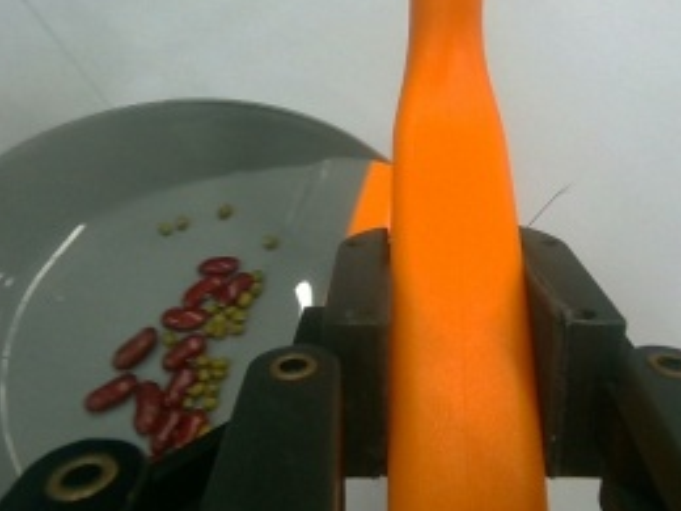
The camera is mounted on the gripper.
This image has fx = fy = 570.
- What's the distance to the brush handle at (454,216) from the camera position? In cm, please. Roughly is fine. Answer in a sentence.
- The brush handle at (454,216) sits 9cm from the camera.
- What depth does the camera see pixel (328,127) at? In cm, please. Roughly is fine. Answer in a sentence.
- From the viewpoint of this photo, pixel (328,127) is 23cm away.
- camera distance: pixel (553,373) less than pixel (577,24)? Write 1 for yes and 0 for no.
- 1
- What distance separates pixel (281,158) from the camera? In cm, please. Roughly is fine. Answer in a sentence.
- The distance from the camera to pixel (281,158) comes out to 25cm.
